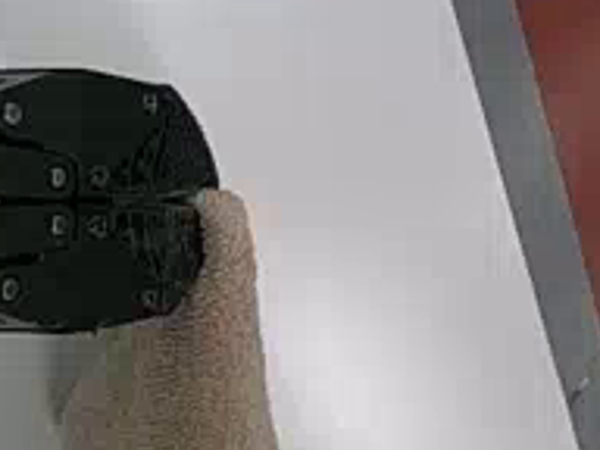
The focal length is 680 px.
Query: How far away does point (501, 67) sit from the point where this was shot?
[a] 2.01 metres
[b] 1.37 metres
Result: a
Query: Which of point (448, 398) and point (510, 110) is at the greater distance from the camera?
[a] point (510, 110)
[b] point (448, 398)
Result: a
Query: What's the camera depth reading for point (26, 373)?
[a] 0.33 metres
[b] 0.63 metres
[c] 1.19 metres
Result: a
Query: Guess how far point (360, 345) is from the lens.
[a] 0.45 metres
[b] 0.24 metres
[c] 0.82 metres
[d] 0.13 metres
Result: a
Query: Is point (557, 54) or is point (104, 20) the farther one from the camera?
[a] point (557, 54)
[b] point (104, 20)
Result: a
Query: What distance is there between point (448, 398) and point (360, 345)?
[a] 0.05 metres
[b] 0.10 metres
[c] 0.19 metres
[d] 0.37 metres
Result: b
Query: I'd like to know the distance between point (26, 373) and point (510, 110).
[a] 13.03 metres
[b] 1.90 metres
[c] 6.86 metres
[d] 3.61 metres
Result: b
